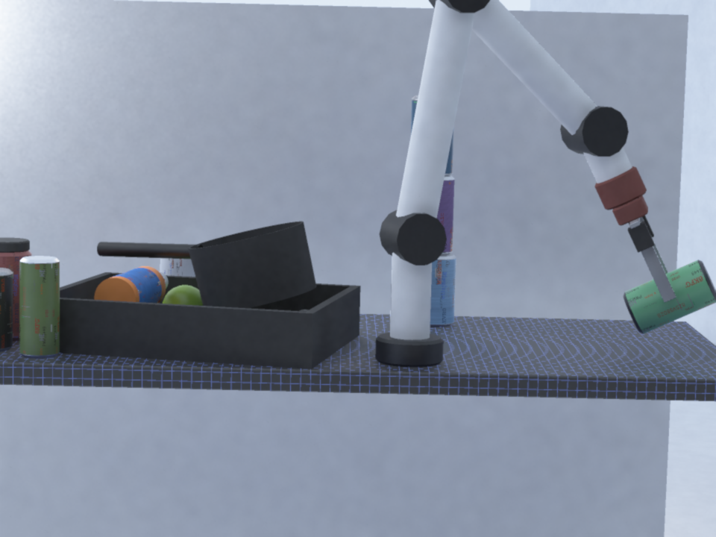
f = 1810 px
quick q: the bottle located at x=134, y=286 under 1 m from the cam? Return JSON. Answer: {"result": false}
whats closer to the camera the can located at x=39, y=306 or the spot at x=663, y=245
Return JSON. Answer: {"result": "can located at x=39, y=306"}
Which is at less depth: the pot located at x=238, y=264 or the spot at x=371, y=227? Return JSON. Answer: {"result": "pot located at x=238, y=264"}
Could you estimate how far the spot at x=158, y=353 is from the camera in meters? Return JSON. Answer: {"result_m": 2.46}
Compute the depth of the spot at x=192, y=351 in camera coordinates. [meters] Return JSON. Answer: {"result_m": 2.44}
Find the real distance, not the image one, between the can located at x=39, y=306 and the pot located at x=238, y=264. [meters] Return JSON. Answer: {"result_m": 0.28}
